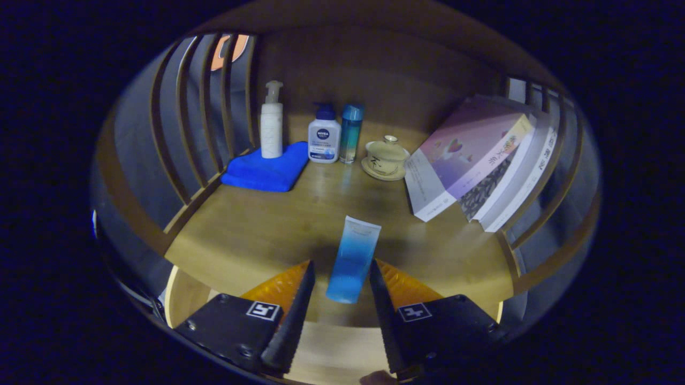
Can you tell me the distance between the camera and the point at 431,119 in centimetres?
27.8

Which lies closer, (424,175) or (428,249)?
(428,249)

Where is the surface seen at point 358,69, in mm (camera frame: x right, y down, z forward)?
(20, -262, 231)

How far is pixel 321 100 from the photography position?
11.19 inches

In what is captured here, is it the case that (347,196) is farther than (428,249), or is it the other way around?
(347,196)

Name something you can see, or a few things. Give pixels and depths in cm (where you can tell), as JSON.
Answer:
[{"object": "wooden countertop", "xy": [257, 235], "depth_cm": 18.8}, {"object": "folded blue cloth", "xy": [266, 170], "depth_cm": 26.2}, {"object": "blue translucent tube", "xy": [353, 259]}, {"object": "brown back panel", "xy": [374, 80], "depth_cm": 24.4}, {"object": "slatted wooden side rails", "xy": [206, 107]}, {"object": "leaning books", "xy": [481, 160], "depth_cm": 15.0}]

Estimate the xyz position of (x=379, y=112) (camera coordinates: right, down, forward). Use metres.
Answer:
(0.060, -0.180, 0.288)

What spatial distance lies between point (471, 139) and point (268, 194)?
1.016 feet

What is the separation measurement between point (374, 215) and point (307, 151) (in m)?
0.210

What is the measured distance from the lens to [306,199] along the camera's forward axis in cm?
24.9

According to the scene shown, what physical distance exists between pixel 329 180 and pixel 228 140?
222 mm

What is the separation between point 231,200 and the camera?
0.227 metres

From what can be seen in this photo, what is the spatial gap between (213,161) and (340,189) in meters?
0.239

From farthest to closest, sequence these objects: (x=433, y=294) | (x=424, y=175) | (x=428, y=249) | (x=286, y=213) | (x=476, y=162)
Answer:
(x=424, y=175)
(x=286, y=213)
(x=428, y=249)
(x=476, y=162)
(x=433, y=294)

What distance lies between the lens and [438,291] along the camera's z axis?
0.471ft

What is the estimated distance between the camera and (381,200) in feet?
0.862

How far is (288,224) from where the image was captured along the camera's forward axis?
0.684ft

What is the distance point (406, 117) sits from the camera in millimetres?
287
